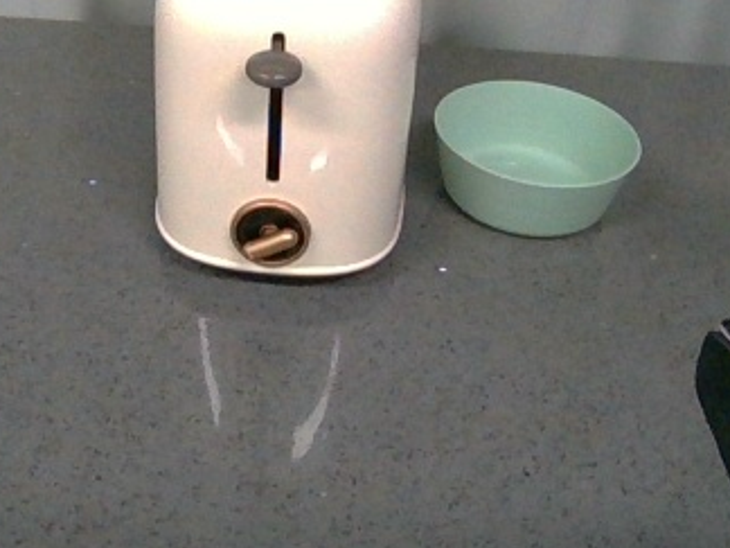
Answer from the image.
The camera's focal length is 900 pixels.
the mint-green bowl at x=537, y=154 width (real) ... 11 cm
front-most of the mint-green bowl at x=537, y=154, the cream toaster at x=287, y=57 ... the cream toaster
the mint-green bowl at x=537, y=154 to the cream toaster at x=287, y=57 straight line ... 27 cm
